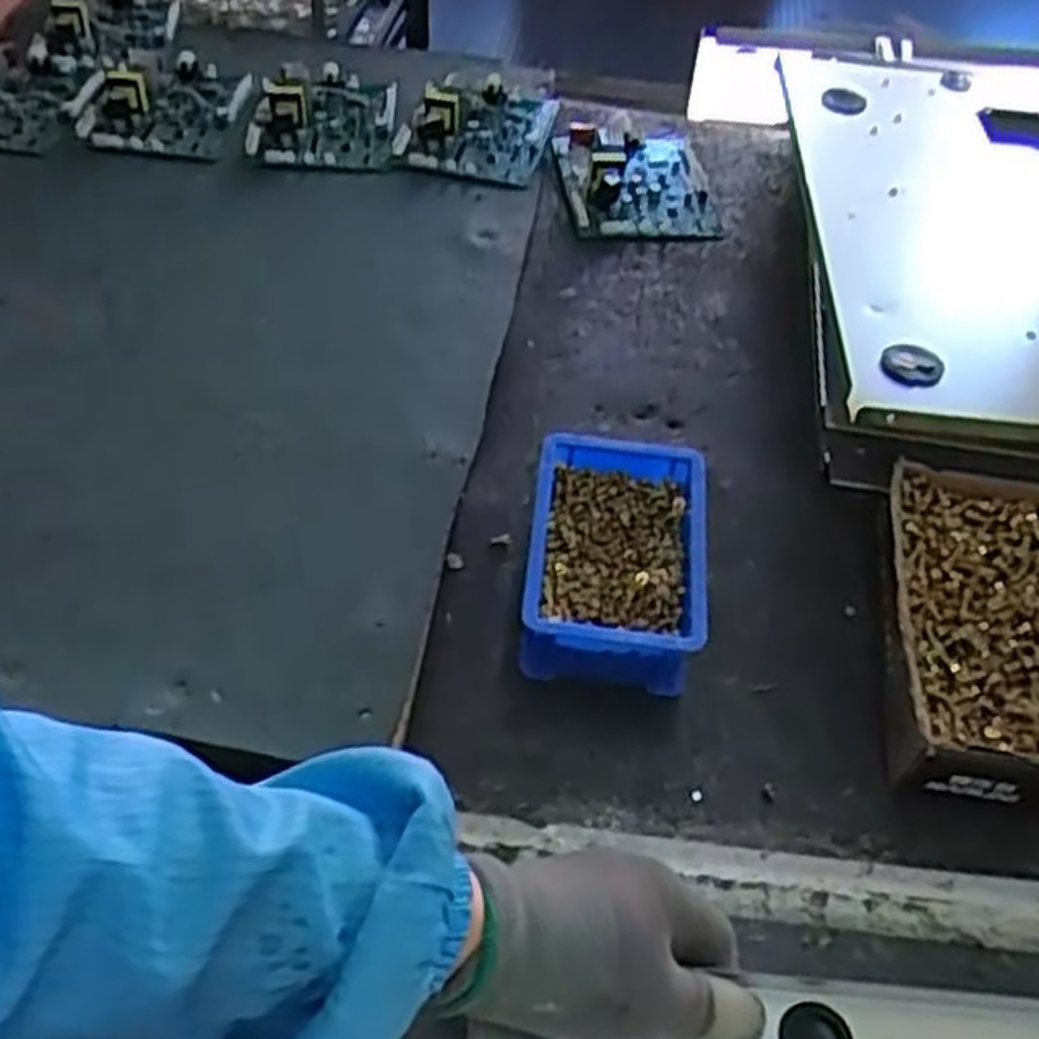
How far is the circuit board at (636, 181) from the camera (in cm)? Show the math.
Endpoints: (559, 181), (707, 182)
Physical span: about 13.1 cm
Span in the image = sqrt((707 - 559)^2 + (182 - 181)^2) = 148 px
Focal length: about 1100 px
Depth = focal length * physical span / span in the image = 1100 * 13.1 / 148 = 97.4 cm
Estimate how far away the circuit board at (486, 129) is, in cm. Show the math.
Endpoints: (402, 123), (544, 151)
Physical span: about 13.5 cm
Span in the image = sqrt((544 - 402)^2 + (151 - 123)^2) = 145 px
Depth = focal length * physical span / span in the image = 1100 * 13.5 / 145 = 102.4 cm
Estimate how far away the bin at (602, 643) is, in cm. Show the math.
Endpoints: (613, 439), (613, 683)
Physical span: about 14.5 cm
Span in the image = 683 - 439 = 244 px
Depth = focal length * physical span / span in the image = 1100 * 14.5 / 244 = 65.4 cm
